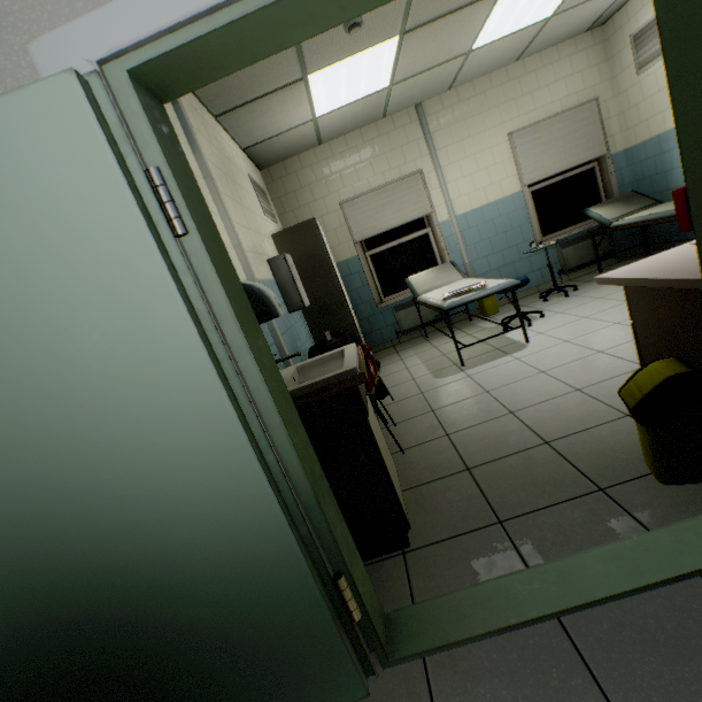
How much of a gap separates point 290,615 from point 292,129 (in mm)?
5064

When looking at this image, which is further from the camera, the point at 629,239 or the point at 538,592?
the point at 629,239

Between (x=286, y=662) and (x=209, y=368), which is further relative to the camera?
(x=286, y=662)

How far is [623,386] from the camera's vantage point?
1.77m

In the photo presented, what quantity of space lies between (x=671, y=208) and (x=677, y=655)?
4.93 meters

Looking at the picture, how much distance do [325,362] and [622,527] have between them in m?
1.58

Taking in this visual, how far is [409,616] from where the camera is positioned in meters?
1.48

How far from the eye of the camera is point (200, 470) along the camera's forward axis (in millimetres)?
1059

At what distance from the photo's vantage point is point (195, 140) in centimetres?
259

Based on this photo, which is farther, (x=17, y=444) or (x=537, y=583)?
(x=537, y=583)

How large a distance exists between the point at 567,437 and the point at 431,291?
3387 millimetres

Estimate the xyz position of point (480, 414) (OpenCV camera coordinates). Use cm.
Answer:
(102, 50, 290)

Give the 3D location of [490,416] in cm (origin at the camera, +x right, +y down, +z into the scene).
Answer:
(106, 50, 281)

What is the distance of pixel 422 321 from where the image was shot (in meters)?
5.84

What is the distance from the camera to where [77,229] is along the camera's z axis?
0.92 meters

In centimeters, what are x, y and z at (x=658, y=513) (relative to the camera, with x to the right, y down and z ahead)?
(129, 68, 155)

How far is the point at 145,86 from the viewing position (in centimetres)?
103

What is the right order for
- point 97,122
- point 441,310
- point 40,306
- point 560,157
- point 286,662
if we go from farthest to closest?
point 560,157, point 441,310, point 286,662, point 40,306, point 97,122

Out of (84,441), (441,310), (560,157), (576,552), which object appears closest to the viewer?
(84,441)

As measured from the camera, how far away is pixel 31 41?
915 millimetres

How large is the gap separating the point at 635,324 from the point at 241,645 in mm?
2326

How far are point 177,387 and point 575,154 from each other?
6704 mm

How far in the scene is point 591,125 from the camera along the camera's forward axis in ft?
18.1
